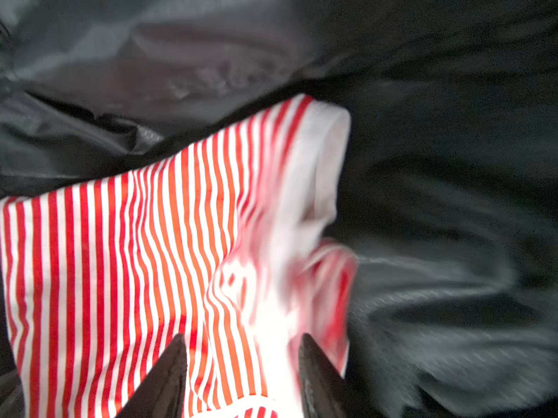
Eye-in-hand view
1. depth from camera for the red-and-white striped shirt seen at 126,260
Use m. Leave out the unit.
0.169
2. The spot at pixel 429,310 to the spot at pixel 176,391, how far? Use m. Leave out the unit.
0.120
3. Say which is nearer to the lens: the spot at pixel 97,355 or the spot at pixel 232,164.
spot at pixel 232,164
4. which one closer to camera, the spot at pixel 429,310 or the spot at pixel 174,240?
spot at pixel 429,310
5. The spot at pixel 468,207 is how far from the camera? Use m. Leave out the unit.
0.118
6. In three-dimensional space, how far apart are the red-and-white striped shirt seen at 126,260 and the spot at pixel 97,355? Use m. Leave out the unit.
0.070
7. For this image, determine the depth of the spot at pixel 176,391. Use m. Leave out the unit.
0.072
